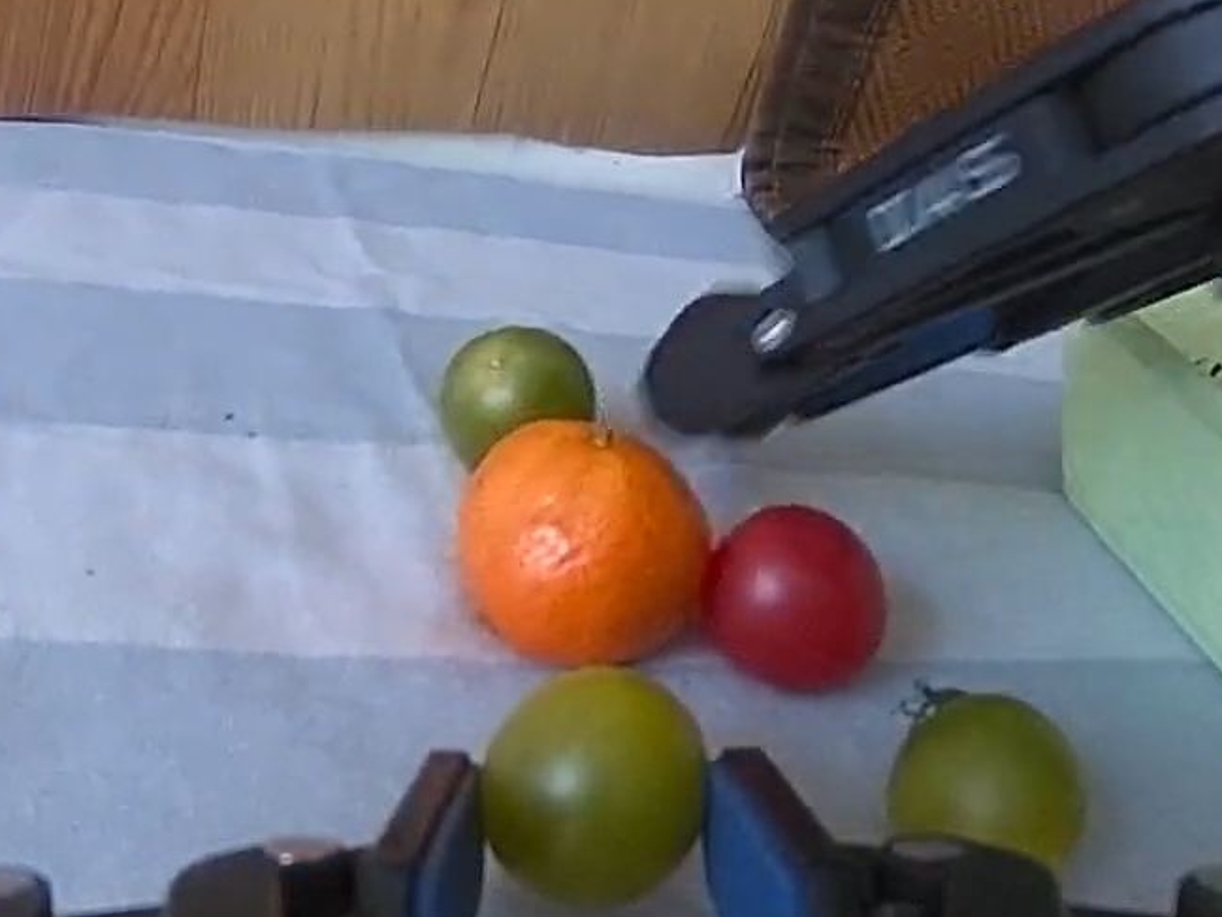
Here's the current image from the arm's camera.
Query: Is the width of the red tomato at (793, 588) under 5 cm?
Result: yes
Query: i want the green fruit at (595, 765) where the green tomato at (511, 375) is. how far left/right, up/down and forward/back in camera terms? Give it in centimeters.
Result: 1.6 left, 4.5 up and 10.2 forward
Query: Going by the image alone, is the red tomato at (793, 588) on the right or the left of the green fruit at (595, 765)?
Result: right
